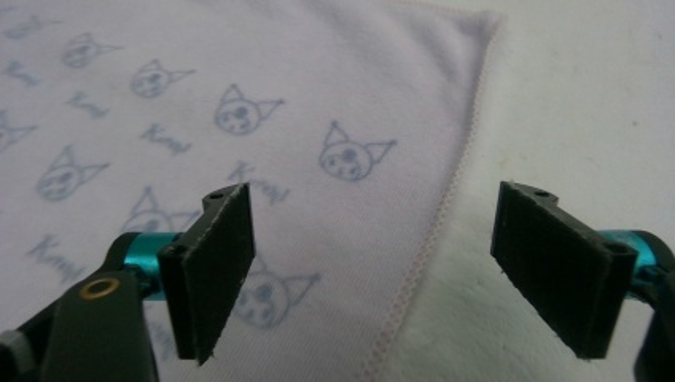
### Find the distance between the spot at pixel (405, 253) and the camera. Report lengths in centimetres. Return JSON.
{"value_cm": 11.8}

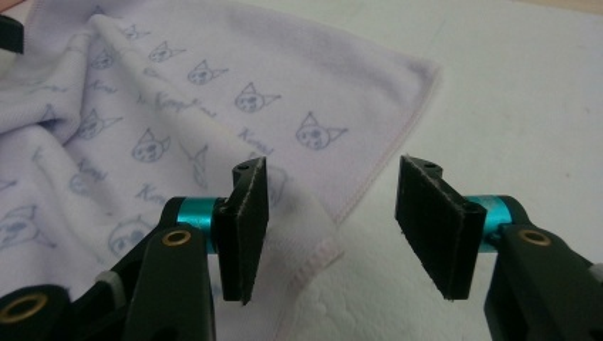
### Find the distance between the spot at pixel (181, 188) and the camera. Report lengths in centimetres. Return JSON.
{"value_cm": 17.0}

